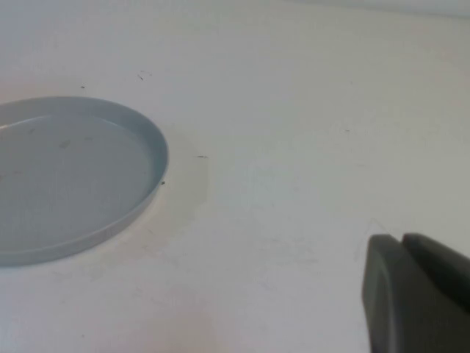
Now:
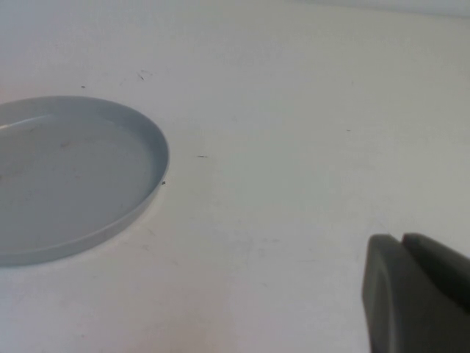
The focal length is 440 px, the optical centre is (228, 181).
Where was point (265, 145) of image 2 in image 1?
[264, 145]
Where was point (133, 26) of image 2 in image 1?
[131, 27]
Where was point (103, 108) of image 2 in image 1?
[102, 108]
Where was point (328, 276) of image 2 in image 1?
[328, 275]
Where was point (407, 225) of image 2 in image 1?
[406, 225]
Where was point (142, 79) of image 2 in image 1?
[141, 79]
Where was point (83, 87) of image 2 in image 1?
[82, 87]
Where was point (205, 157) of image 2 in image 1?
[204, 157]
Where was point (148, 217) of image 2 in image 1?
[148, 217]
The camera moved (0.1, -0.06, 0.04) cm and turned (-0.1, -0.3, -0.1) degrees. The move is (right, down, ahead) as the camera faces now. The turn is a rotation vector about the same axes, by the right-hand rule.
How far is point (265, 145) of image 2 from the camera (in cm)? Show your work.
Same point in image 1: (264, 145)
Lens distortion: small
With the camera's turn undone = (264, 145) rotated by (0.1, 0.3, 0.1) degrees = (266, 144)
Shift in x = 266 - 265 = 1 px, too small to triangulate
Estimated depth ≈ 39.2 cm
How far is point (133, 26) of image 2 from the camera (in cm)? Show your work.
Same point in image 1: (131, 27)
Lens distortion: small
With the camera's turn undone = (131, 27) rotated by (0.1, 0.3, 0.1) degrees = (134, 26)
Shift in x = 134 - 133 = 1 px, too small to triangulate
Estimated depth ≈ 56.1 cm
